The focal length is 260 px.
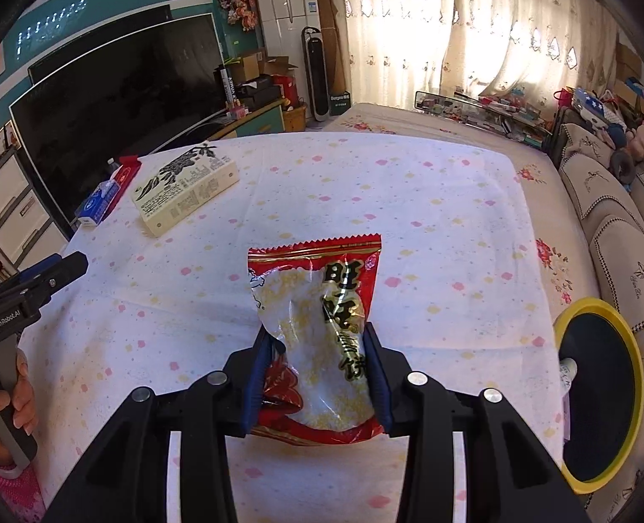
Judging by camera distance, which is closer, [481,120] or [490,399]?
[490,399]

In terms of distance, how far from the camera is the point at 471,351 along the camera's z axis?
0.14 meters

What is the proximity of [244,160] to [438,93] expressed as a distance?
2597 mm

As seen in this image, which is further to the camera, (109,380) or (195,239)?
(195,239)

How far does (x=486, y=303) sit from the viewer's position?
0.16 metres

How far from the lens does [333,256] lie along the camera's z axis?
124 millimetres

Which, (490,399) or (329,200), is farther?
(329,200)

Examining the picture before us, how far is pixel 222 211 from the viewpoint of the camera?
253 mm

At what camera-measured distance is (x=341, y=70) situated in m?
2.09

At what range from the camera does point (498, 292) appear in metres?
0.16

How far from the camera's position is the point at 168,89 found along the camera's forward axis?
1.21 meters

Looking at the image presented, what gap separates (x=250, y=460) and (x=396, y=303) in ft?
0.45

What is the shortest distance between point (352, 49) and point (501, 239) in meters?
2.79

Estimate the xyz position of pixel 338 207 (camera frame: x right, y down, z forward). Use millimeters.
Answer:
(15, -50, 237)

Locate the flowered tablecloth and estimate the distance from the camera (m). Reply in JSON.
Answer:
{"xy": [444, 226], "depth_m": 0.210}

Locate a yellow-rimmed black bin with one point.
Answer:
[596,394]

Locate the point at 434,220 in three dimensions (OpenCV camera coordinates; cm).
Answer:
(10.1, -3.7, 21.6)

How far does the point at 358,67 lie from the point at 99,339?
289.1 cm

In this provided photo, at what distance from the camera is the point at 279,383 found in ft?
0.30
